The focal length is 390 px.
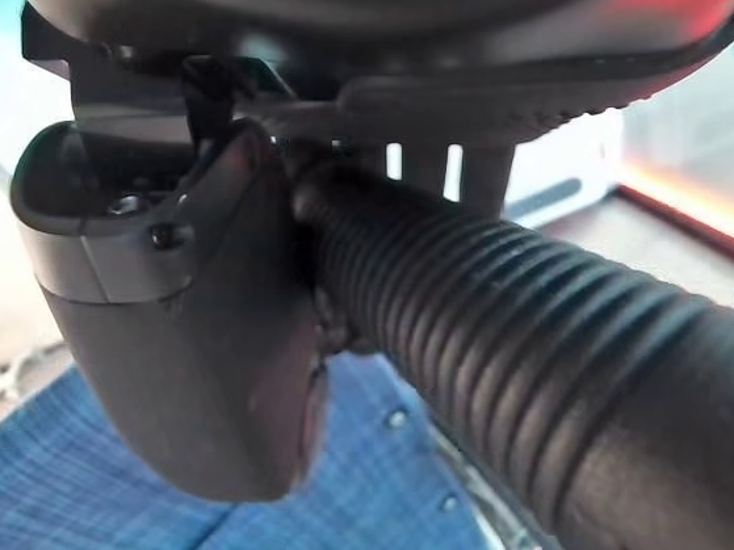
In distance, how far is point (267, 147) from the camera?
66 mm

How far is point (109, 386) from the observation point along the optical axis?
0.218 feet

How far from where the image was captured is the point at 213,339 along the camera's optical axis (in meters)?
0.062

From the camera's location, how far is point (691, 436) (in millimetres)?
39

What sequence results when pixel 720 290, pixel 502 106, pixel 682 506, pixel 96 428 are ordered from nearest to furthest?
pixel 682 506, pixel 502 106, pixel 96 428, pixel 720 290

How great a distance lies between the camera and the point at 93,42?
0.173 ft

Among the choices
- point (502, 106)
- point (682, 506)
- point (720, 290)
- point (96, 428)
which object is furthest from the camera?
point (720, 290)

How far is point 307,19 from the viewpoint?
0.044 m

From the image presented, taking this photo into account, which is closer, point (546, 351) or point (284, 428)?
point (546, 351)

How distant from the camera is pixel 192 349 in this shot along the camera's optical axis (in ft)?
0.201

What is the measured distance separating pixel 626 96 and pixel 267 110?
58 mm

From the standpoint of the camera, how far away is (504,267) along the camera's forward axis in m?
0.054

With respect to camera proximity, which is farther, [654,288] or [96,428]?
[96,428]

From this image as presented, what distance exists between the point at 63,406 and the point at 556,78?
0.121 m

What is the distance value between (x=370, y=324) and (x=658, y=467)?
0.135ft

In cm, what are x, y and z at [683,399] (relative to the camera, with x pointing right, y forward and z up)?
(3.3, 4.0, -1.3)

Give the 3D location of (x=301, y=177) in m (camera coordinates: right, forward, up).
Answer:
(-0.014, 0.083, 0.020)

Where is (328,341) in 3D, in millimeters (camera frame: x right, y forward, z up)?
(-9, 90, -15)

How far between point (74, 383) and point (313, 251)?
70mm

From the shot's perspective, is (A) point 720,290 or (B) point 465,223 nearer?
(B) point 465,223

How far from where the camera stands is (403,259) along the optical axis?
6.2cm

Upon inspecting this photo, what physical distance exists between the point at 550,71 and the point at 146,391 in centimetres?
7.8

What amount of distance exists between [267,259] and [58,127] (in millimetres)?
36
